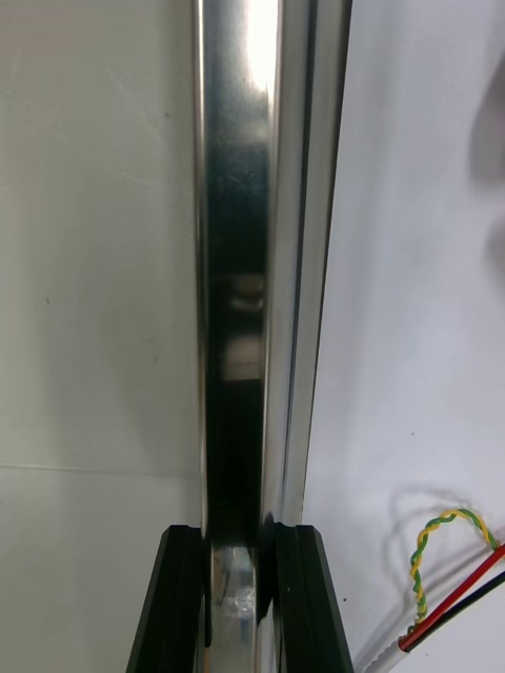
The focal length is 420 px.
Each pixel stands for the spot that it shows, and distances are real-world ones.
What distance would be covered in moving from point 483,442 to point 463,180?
6.3 centimetres

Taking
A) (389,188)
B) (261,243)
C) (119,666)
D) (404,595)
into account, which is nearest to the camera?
(261,243)

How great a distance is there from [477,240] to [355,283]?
26mm

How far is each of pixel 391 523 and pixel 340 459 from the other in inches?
1.03

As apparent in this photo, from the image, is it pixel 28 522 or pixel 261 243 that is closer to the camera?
pixel 261 243

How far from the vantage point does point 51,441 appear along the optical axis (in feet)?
0.371

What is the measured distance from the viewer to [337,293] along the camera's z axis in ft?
0.300

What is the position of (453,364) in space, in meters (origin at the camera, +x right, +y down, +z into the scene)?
(0.049, 0.007, 0.096)

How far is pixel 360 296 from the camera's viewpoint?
9.1 cm

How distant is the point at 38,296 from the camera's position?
0.320 feet

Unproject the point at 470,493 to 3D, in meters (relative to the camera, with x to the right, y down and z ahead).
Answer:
(0.060, 0.042, 0.109)

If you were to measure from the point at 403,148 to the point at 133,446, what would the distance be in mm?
96

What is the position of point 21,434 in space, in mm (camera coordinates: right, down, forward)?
(-61, 27, 113)

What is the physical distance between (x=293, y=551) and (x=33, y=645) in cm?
12.5

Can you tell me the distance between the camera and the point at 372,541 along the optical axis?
11.6 centimetres

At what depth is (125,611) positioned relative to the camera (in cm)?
13.7

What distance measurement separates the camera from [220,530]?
78 millimetres

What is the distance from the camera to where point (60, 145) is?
8.6 centimetres

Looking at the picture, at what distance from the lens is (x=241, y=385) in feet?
0.226

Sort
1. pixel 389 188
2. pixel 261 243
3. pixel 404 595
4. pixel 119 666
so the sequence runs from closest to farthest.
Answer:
pixel 261 243, pixel 389 188, pixel 404 595, pixel 119 666

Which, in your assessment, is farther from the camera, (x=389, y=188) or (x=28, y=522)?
(x=28, y=522)

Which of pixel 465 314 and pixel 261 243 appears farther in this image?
pixel 465 314
